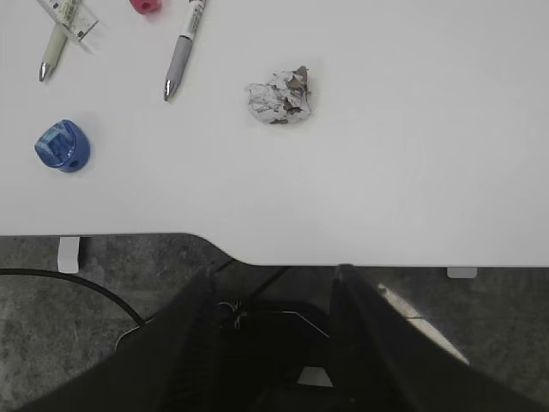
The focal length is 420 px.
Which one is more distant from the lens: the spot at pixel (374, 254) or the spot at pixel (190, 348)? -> spot at pixel (374, 254)
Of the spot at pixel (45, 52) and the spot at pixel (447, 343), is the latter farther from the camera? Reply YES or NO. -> YES.
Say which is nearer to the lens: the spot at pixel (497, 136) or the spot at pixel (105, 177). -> spot at pixel (497, 136)
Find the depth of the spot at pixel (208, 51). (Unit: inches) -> 14.0
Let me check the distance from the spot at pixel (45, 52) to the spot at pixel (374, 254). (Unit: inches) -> 13.2
